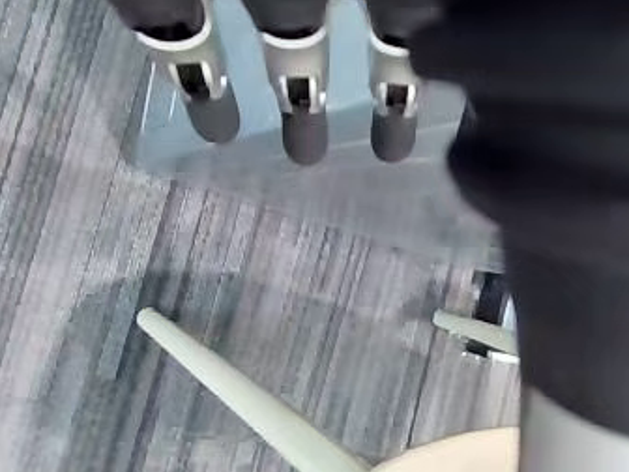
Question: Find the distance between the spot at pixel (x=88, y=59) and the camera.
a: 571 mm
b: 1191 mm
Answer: a

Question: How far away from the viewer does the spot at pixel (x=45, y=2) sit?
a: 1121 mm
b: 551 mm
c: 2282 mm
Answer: b

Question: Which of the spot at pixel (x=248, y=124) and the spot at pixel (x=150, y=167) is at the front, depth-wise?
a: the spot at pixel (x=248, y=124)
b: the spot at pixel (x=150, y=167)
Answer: a

